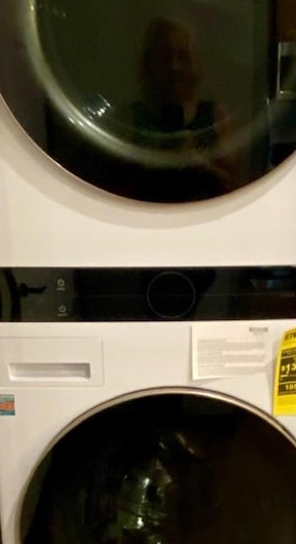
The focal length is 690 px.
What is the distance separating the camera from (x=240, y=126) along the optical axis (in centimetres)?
90

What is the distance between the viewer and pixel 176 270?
0.98m

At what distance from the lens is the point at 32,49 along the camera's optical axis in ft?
2.86

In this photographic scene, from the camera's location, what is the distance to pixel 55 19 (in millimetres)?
866

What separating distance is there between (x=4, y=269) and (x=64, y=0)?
378 mm

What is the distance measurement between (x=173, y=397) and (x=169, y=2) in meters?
0.55

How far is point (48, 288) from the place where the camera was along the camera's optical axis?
992mm

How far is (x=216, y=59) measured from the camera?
34.5 inches

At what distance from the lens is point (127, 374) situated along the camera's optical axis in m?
1.02

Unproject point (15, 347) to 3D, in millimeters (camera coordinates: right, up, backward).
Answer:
(-190, -107, -1021)

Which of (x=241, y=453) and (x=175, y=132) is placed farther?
(x=241, y=453)

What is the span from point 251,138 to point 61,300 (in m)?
0.35

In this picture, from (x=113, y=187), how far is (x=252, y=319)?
10.9 inches

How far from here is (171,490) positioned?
3.69ft

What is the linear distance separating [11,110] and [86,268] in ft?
0.79

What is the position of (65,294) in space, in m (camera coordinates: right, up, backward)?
(-0.12, -0.03, -0.99)

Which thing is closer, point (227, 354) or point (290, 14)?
point (290, 14)

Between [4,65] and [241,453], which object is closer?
[4,65]

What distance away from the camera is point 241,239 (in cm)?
96

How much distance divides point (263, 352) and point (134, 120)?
380 mm

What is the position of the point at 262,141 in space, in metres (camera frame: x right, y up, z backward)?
(0.15, 0.17, -0.90)
